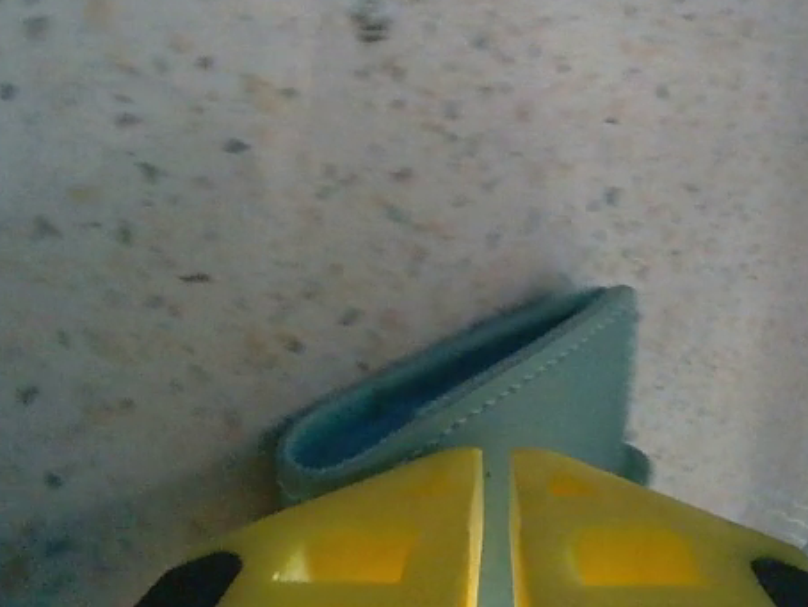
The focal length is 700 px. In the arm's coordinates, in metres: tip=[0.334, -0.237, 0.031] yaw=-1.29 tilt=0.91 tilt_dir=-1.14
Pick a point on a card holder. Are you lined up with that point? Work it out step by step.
Card holder: at (504, 383)
Spot straight below the gripper: (405, 433)
Error right in the picture ~ 0.009 m
Error up in the picture ~ 0.009 m
Picture right, in the arm's axes = (cos(yaw), sin(yaw)) = (cos(-1.29), sin(-1.29)) = (0.277, -0.961)
Picture up, in the arm's axes = (-sin(yaw), cos(yaw)) = (0.961, 0.277)
Move = error right * picture right + error up * picture up = 0.009 * (0.277, -0.961) + 0.009 * (0.961, 0.277) = (0.011, -0.006) m
Target = tip + move = (0.334, -0.237) + (0.011, -0.006) = (0.345, -0.243) m
Length of the move = sqrt(0.011**2 + (-0.006)**2) = 0.013 m
Lined up (within 0.02 m)? 0.013 < 0.02, so yes
